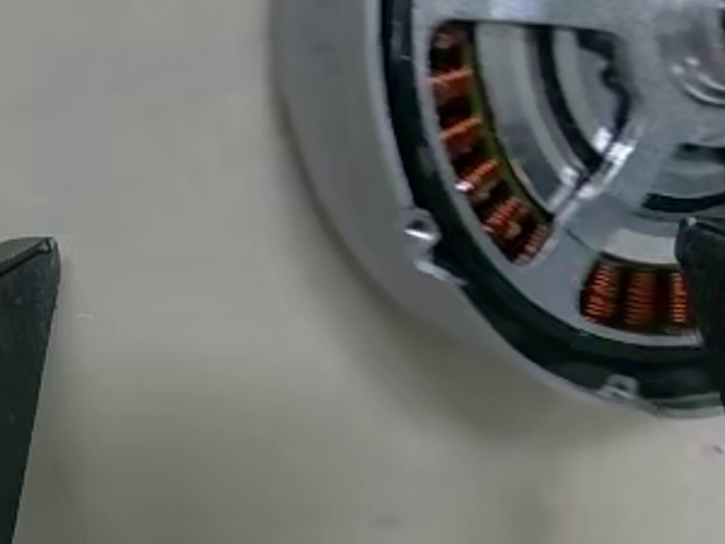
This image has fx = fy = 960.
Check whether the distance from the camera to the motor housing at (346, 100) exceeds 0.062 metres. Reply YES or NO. YES
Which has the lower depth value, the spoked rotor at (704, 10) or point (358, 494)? spoked rotor at (704, 10)
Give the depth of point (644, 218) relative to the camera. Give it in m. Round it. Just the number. 0.12
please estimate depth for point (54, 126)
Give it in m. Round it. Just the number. 0.11
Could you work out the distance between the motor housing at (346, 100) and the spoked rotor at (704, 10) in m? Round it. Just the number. 0.04
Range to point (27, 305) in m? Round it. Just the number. 0.09
